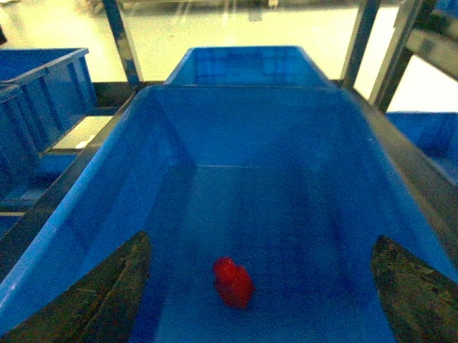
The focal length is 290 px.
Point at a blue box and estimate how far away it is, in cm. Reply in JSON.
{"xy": [107, 186], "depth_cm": 31.9}
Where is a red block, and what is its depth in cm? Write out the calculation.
Pixel: (234, 282)
Edges: (217, 291), (248, 274)
Size in the image = √((248 − 217)² + (291 − 274)²) = 35 px
Actual size ≈ 4.0 cm
Distance = focal length × actual size ÷ size in the image = 290 × 4.0 ÷ 35 = 33.1 cm
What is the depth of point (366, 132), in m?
0.354
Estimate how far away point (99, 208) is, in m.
0.300
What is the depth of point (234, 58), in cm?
83.5
